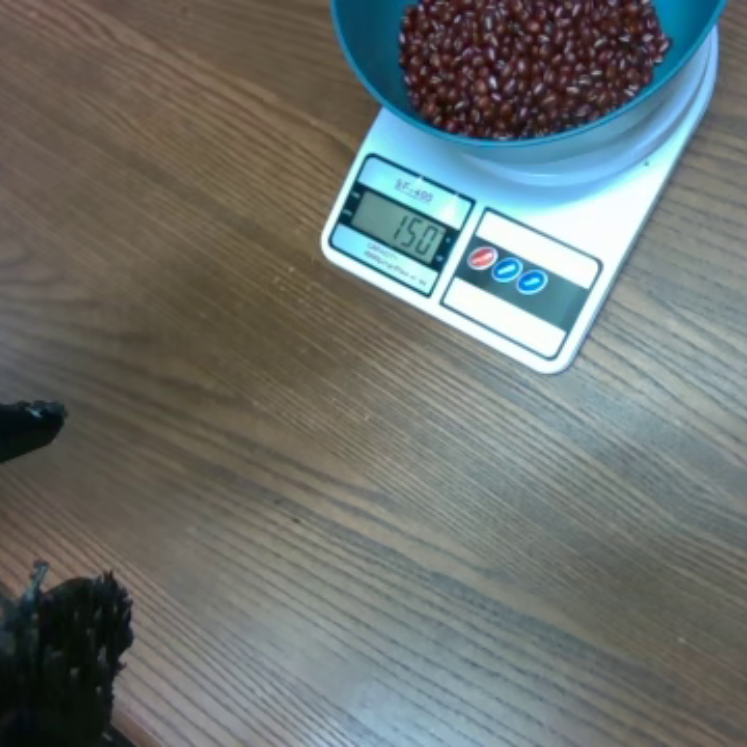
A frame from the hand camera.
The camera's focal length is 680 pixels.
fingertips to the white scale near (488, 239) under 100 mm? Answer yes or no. no
